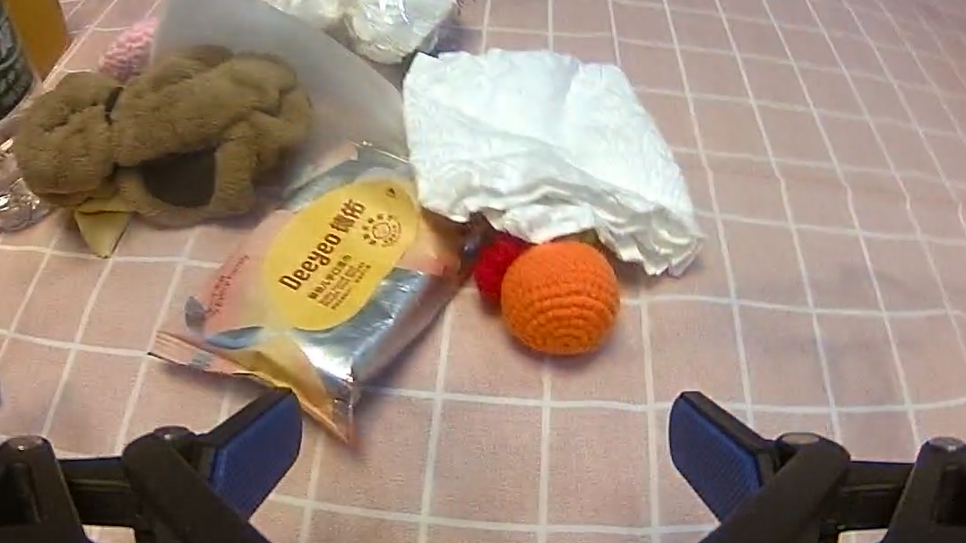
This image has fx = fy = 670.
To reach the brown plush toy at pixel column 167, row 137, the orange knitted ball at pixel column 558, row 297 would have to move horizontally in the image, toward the left.
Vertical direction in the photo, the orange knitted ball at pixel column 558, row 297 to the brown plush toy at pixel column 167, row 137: up.
